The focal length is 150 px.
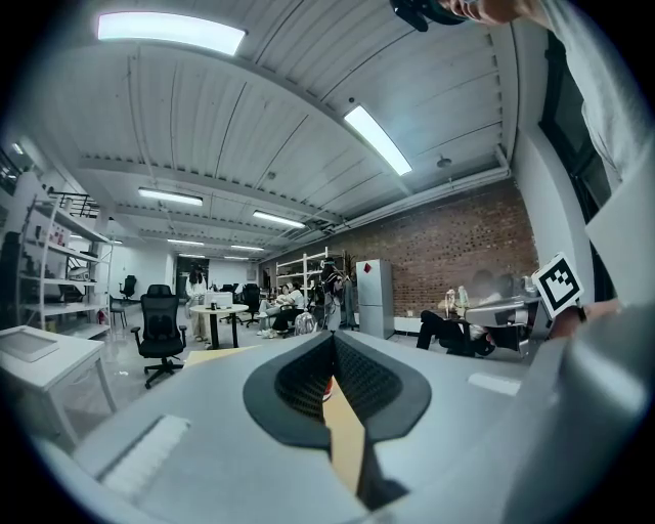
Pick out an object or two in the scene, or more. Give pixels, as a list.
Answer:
- apple (326, 390)

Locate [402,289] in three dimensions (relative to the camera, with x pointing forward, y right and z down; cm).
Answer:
(286.8, 144.2, 59.2)

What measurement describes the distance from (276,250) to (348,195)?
3.412m

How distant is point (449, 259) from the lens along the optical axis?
2.266 m

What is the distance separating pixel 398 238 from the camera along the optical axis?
9.843ft

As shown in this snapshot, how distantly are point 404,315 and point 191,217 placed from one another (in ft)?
17.776

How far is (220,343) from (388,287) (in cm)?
335.4

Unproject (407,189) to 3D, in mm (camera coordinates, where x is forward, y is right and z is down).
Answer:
(2445, 1385, -1239)

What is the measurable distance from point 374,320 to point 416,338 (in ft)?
2.931

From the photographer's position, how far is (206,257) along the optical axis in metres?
4.340

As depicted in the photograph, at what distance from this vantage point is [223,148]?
1530mm

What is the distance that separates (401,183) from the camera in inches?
89.28

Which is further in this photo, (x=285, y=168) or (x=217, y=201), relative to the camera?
(x=217, y=201)

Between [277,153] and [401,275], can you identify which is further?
[401,275]

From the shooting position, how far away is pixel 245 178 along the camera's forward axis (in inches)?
86.38

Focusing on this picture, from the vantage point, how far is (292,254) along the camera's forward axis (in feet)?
17.675

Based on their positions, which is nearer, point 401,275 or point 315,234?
point 401,275

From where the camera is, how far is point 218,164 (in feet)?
5.797
